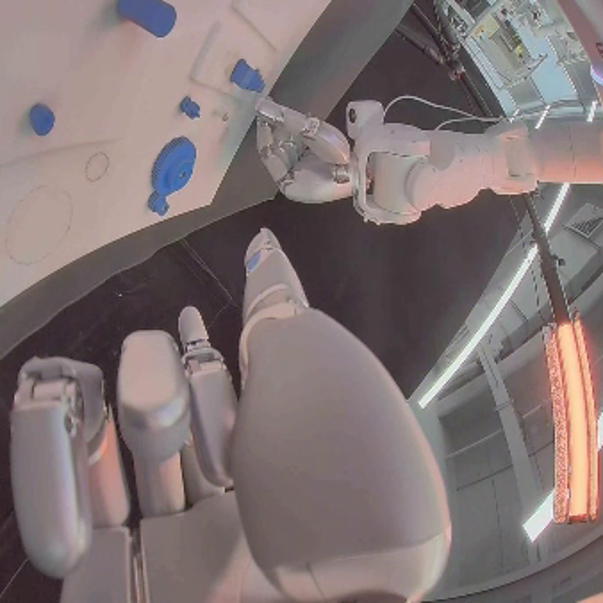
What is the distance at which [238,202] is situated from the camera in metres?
0.537

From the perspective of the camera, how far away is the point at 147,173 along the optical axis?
214 millimetres

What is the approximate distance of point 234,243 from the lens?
35.45 inches

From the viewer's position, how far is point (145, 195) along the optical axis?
0.233 meters

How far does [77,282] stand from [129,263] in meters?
0.088

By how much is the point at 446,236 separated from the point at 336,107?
75.4 centimetres

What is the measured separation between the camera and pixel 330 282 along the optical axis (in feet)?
3.579

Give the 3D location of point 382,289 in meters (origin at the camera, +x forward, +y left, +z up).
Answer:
(1.120, -0.383, 0.049)

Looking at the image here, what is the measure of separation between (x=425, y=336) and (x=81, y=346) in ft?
4.795

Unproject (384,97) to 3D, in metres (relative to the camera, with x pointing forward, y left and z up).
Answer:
(0.648, -0.268, 0.508)

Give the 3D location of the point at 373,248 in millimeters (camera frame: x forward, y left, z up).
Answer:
(1076, -328, 194)

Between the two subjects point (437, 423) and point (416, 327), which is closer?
point (416, 327)

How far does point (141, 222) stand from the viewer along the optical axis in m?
0.257

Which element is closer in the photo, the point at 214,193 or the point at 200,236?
the point at 214,193

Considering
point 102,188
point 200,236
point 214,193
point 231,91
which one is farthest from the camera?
point 200,236

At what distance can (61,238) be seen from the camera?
14.5 centimetres

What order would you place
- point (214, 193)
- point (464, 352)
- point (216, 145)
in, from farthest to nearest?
1. point (464, 352)
2. point (214, 193)
3. point (216, 145)

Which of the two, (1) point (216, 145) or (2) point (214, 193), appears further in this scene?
(2) point (214, 193)

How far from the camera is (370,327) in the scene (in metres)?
1.152

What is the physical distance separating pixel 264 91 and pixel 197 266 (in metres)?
0.579

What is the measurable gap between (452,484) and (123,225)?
10.748 feet

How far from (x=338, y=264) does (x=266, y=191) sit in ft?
1.611

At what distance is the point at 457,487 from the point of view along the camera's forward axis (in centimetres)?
223.5
